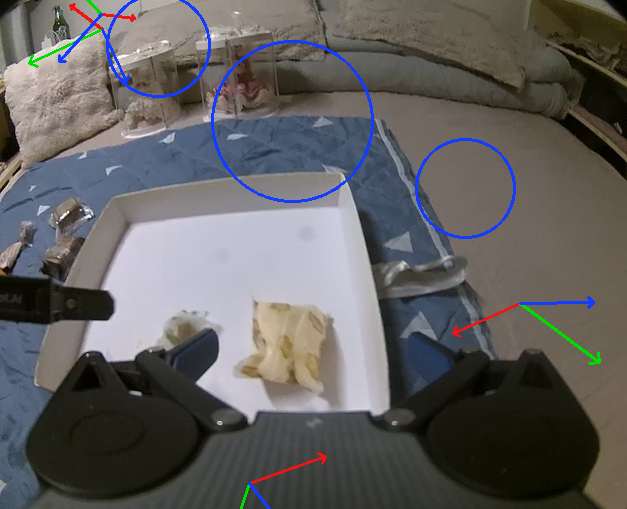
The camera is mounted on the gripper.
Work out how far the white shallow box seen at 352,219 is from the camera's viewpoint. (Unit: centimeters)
approximately 29.8 cm
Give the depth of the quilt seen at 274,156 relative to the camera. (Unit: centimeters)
approximately 46.4 cm
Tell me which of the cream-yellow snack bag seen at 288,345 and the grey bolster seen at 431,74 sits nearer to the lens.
the cream-yellow snack bag
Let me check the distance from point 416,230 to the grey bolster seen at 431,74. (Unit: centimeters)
approximately 72.1 cm
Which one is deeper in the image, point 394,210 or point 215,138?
point 215,138
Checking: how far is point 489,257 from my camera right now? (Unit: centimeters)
approximately 33.9 cm
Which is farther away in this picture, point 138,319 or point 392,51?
point 392,51
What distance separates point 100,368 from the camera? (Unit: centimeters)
approximately 6.6 cm
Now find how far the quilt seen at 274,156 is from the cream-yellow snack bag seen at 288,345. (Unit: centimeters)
approximately 34.9 cm
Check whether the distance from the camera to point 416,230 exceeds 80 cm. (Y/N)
N
